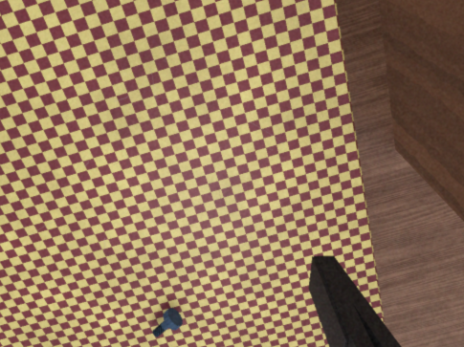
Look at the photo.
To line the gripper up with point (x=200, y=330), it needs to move 3 centimeters right.
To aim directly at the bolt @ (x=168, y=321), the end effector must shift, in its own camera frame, down.
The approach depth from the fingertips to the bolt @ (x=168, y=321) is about 25 centimeters.
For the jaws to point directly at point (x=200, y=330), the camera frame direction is down.
